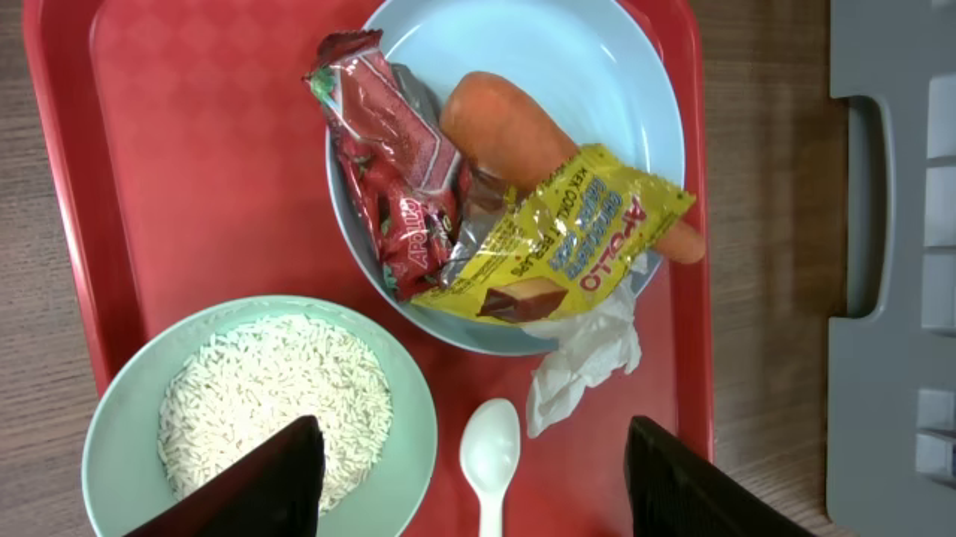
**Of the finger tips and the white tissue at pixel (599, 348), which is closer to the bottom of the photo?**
the finger tips

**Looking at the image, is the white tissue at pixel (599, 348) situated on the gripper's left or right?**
right

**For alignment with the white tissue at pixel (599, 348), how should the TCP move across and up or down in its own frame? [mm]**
right: 53 millimeters, down: 51 millimeters

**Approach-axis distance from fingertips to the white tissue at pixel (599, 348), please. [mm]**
104 millimeters

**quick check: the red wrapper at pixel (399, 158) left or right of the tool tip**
left

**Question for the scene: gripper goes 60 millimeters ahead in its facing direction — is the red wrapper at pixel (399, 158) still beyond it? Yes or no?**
yes

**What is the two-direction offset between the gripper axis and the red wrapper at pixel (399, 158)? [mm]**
left: 30 millimeters, up: 28 millimeters

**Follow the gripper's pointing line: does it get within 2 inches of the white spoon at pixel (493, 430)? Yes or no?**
no

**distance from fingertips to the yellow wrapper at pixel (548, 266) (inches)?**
3.5 inches

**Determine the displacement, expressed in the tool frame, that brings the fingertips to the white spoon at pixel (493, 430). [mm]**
right: 8 millimeters, down: 108 millimeters, forward: 114 millimeters

